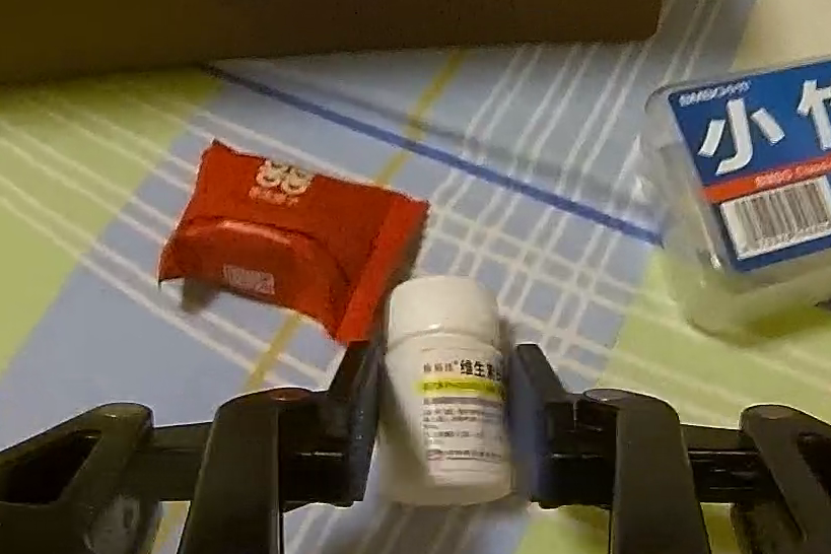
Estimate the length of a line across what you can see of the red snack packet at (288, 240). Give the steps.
Physical size ≈ 5.6 cm
Edges: (186, 206), (393, 275)
Size in pixels = √((393 − 186)² + (275 − 206)²) = 218 px
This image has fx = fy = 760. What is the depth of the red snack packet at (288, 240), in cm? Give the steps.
Distance from the camera = focal length × physical size ÷ size in pixels = 760 × 5.6 ÷ 218 = 19.5 cm
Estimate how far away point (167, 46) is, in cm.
23.3
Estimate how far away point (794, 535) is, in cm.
6.3
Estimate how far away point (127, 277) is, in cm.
20.4
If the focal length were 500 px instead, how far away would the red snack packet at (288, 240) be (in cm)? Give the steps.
Distance from the camera = focal length × physical size ÷ size in pixels = 500 × 5.6 ÷ 218 = 12.8 cm
